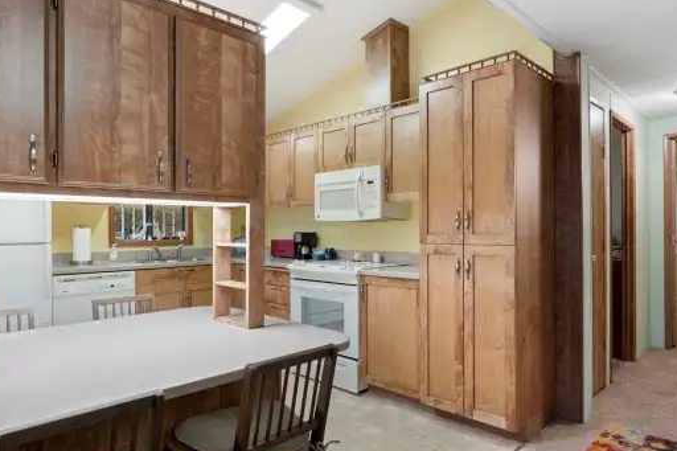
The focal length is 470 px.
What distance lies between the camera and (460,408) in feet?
9.65

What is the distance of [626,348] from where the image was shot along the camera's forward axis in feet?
14.2

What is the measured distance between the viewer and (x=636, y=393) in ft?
11.6

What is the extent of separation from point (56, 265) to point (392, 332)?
10.1 feet

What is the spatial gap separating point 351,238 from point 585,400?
94.3 inches

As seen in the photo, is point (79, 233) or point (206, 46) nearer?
point (206, 46)

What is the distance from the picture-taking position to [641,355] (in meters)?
4.52

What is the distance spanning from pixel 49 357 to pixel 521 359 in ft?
7.90

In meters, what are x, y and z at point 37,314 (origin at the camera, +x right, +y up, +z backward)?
(-2.31, -0.68, -3.52)

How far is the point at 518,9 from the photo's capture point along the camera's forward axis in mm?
2489

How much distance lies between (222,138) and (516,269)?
181 centimetres

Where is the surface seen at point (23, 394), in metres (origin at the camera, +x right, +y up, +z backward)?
(-0.83, -0.45, -1.20)

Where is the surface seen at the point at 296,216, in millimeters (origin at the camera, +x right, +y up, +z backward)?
(-466, 102, -5202)

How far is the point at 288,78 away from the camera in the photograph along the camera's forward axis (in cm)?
476

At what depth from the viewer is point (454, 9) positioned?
4.00m

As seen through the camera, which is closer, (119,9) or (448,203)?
(119,9)

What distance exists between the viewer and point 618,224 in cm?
441

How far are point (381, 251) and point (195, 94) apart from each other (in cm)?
286

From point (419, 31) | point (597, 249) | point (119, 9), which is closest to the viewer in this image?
point (119, 9)

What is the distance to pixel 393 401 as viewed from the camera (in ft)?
11.3

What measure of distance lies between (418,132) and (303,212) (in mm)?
1897

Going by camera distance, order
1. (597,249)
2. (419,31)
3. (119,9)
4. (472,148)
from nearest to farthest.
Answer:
(119,9)
(472,148)
(597,249)
(419,31)

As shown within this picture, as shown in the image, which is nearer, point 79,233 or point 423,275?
point 423,275
